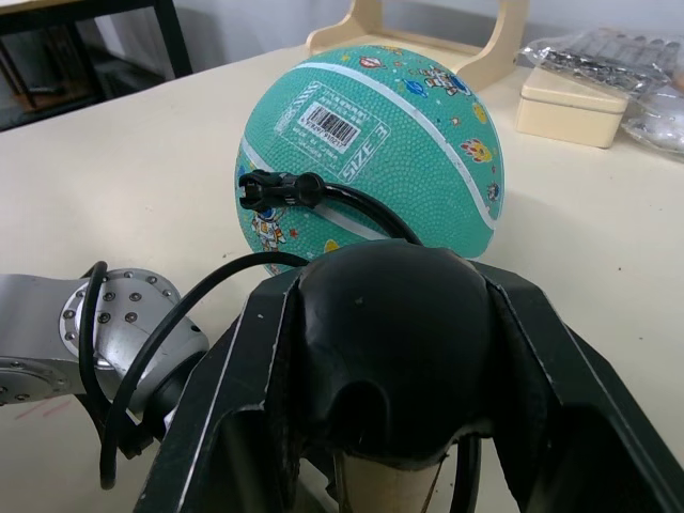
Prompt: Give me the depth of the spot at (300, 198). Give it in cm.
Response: 22cm.

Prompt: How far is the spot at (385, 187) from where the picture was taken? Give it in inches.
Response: The camera is 9in from the spot at (385, 187).

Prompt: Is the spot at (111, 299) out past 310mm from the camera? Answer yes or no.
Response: no

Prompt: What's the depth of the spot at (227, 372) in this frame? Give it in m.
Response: The spot at (227, 372) sits about 0.06m away.

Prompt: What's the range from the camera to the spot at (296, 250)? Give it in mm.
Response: It's about 238mm away.

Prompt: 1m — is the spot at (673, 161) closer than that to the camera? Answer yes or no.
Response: yes

